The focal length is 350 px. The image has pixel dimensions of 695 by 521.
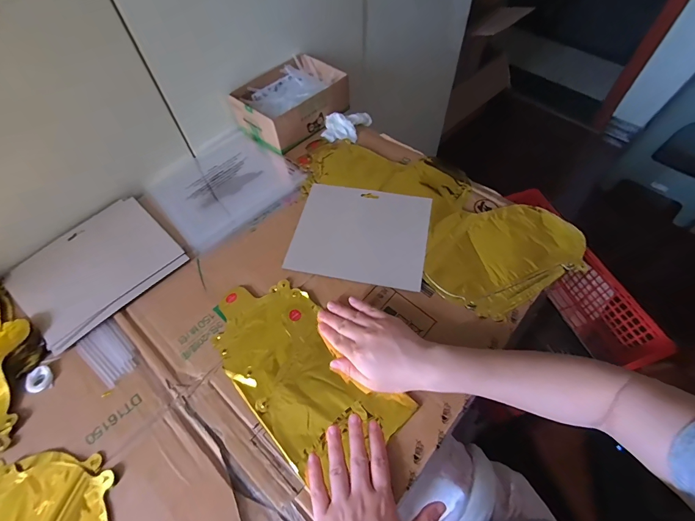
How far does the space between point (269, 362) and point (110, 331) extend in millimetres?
222

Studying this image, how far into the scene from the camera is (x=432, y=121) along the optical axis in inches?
57.07

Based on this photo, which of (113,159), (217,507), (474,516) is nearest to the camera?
(217,507)

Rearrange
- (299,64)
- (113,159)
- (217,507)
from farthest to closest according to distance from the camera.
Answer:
(299,64) > (113,159) > (217,507)

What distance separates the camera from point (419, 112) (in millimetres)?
1472

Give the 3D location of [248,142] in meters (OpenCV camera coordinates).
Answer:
(-0.193, -0.230, 0.675)

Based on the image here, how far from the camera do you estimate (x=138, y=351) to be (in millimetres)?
435

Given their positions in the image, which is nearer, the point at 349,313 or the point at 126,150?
the point at 349,313

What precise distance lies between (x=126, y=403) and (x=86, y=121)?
18.53 inches

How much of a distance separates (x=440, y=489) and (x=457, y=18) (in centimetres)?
129.0

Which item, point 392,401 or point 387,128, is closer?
point 392,401

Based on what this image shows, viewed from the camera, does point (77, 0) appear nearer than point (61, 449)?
No

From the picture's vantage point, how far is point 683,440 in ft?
0.88

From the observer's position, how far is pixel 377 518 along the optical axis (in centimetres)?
32.1

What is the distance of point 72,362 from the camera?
432 millimetres

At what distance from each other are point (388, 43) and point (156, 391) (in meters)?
1.45

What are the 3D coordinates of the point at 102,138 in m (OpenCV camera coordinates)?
(-0.418, -0.209, 0.592)

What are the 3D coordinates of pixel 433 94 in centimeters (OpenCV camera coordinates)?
(34.1, -66.2, 137.8)

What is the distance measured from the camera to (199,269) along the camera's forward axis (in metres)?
0.50

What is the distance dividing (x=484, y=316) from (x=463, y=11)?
1.09 m

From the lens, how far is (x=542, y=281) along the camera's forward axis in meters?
0.47

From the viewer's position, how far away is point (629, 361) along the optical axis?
0.80 metres

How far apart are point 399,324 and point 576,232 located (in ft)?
1.05
